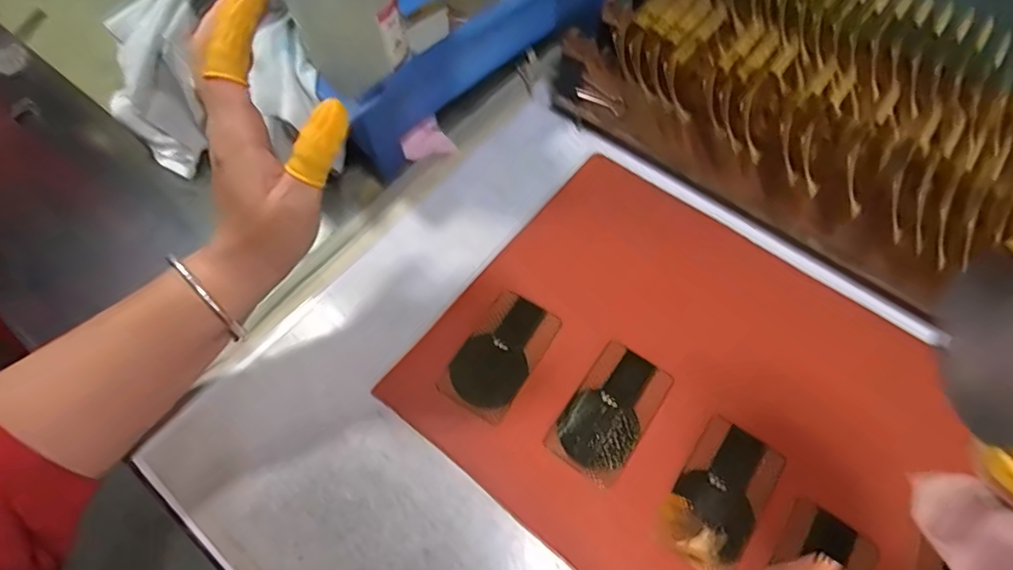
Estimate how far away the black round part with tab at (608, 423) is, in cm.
34.2
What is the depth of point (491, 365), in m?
0.36
